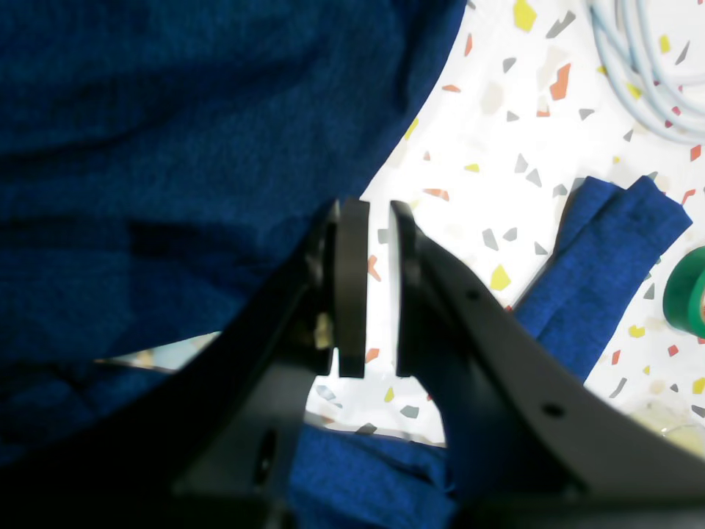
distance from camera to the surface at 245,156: 5.9 inches
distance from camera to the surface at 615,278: 7.6 inches
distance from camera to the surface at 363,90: 6.1 inches
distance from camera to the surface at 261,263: 6.4 inches
